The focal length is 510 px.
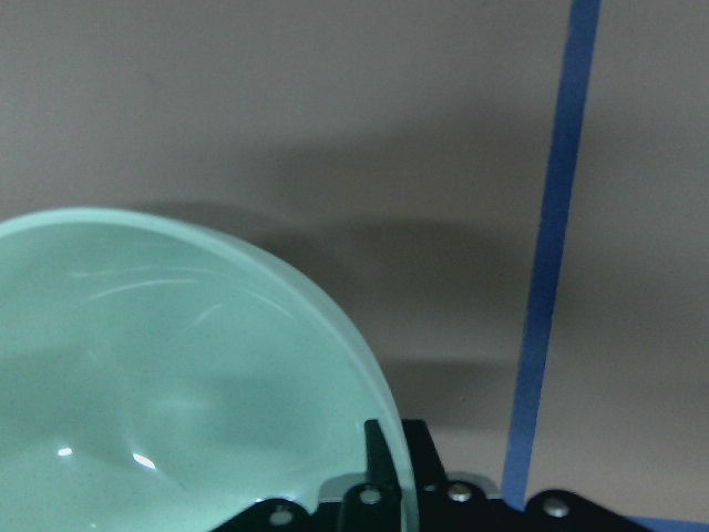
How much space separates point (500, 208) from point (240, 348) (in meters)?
0.10

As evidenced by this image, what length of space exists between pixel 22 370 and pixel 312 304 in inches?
3.78

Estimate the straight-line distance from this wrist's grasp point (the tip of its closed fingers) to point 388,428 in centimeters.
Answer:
1.7

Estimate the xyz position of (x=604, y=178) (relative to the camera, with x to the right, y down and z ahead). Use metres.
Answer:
(0.085, -0.031, 0.176)

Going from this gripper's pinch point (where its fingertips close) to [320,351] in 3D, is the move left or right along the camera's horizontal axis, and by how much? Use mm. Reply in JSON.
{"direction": "left", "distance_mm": 25}

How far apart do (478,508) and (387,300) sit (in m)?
0.09

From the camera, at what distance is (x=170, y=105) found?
0.18 meters

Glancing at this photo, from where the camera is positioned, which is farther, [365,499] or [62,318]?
[62,318]

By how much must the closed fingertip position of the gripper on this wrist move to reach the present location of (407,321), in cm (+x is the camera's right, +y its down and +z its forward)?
(0.6, -3.8, 2.6)

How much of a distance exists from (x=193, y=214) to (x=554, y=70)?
0.13m

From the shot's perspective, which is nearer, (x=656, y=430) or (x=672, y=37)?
(x=672, y=37)

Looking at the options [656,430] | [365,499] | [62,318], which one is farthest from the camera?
[656,430]

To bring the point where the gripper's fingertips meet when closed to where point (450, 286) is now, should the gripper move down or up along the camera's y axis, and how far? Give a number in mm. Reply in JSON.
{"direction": "up", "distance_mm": 51}

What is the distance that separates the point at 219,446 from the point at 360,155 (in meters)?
0.11

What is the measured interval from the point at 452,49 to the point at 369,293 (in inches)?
3.45

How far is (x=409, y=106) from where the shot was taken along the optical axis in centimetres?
17.5

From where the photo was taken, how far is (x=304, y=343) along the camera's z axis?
0.560 ft

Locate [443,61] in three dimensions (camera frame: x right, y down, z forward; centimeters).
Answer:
(2.9, -6.9, 17.2)

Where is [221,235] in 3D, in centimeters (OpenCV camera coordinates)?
(-4.5, -1.1, 16.8)

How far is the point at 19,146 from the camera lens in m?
0.18

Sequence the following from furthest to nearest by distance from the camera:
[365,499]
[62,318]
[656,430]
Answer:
[656,430] → [62,318] → [365,499]

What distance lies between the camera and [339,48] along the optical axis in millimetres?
173

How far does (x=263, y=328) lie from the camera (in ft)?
0.56

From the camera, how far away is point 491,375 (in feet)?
0.62

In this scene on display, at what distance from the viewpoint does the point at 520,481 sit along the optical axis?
0.636ft

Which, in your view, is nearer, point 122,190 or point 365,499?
point 365,499

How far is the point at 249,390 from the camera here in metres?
0.18
